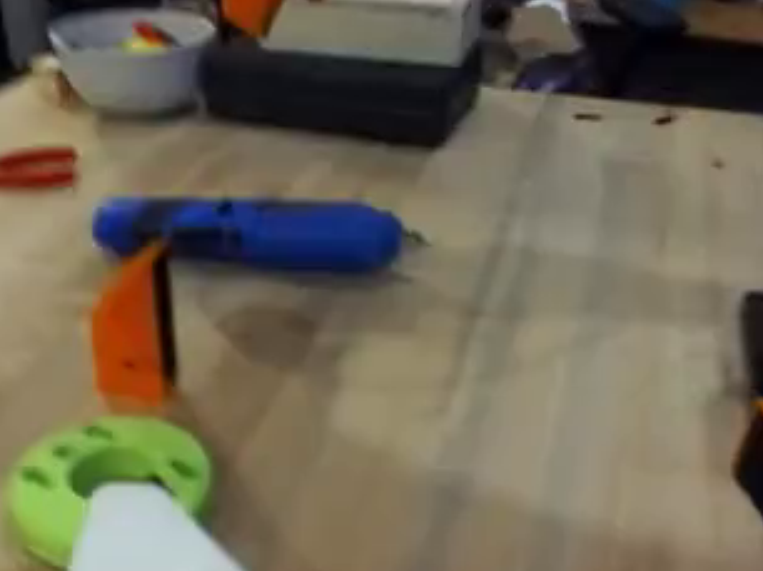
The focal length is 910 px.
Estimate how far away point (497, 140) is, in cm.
82.0
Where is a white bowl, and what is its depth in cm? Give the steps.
Position in the image: (123, 81)
Edge pixels: (61, 61), (198, 61)
Size in the image = 198 - 61 = 137 px
True size ~ 12.1 cm
Depth = focal length * true size / size in the image = 910 * 12.1 / 137 = 80.4 cm
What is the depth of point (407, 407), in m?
0.482
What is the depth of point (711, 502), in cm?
42.6
